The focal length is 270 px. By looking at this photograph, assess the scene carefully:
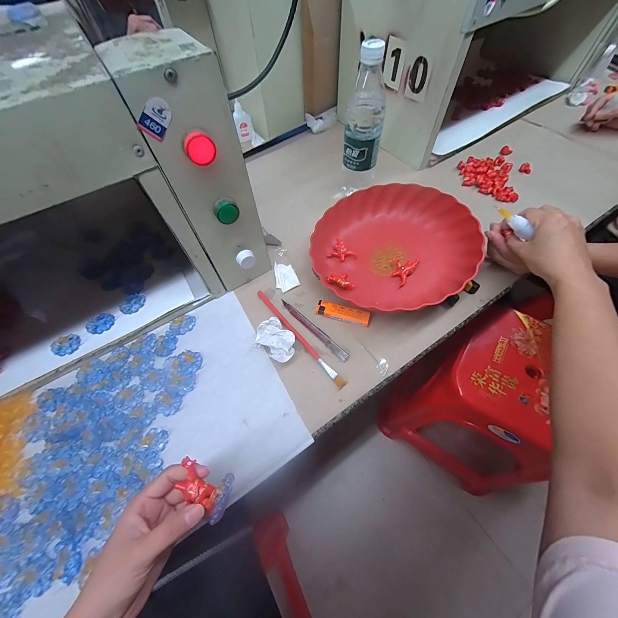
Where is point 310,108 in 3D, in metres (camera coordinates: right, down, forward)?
(0.004, -0.488, 0.647)

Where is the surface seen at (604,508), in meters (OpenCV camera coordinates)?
(0.219, 0.147, 0.196)

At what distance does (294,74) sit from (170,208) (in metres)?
0.507

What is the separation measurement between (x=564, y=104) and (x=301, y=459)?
126.6 cm

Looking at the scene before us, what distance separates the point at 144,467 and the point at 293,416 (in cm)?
18.0

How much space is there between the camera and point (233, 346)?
0.386m

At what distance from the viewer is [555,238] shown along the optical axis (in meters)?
0.310

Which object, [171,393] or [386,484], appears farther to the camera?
[386,484]

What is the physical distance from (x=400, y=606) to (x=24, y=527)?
0.887m

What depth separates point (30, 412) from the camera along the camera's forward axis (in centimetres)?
34.9

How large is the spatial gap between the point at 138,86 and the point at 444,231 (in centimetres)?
41.8

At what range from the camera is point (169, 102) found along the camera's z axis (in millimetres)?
224

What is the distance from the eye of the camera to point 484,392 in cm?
56.2

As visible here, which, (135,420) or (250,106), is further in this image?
(250,106)

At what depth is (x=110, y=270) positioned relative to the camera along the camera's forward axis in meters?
0.444

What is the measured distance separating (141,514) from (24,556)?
163mm

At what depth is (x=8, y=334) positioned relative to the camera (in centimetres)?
39.7

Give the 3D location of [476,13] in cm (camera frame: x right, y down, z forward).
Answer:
(23.8, -42.1, 37.8)

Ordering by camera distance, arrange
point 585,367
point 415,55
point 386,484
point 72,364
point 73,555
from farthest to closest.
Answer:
point 386,484
point 415,55
point 72,364
point 73,555
point 585,367

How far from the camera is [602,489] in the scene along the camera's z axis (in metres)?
0.201

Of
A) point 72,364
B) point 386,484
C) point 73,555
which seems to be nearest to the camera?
point 73,555

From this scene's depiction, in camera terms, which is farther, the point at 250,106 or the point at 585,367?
the point at 250,106

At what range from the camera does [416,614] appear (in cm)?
68.1
